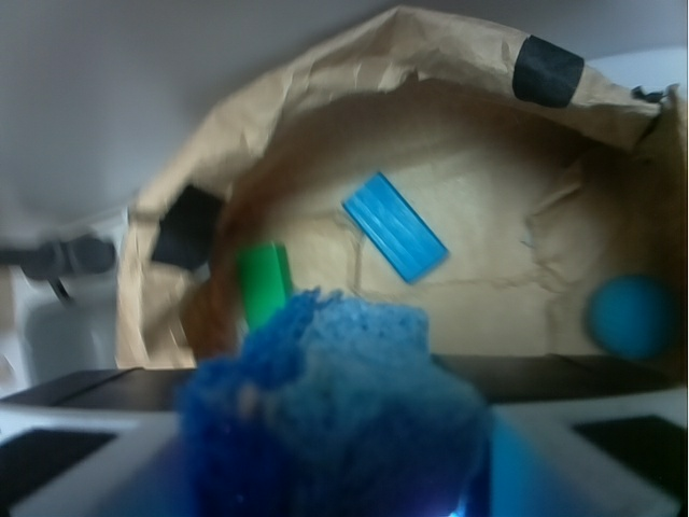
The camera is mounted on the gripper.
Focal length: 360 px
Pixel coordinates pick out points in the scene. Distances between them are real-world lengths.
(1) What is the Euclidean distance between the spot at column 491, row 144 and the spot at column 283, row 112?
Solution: 12.0 centimeters
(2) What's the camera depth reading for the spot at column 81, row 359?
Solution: 32.7 centimeters
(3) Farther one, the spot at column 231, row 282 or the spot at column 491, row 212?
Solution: the spot at column 231, row 282
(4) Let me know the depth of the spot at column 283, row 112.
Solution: 18.5 centimeters
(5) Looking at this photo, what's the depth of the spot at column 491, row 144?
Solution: 20.2 centimeters
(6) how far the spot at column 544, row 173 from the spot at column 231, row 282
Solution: 20.1 centimeters
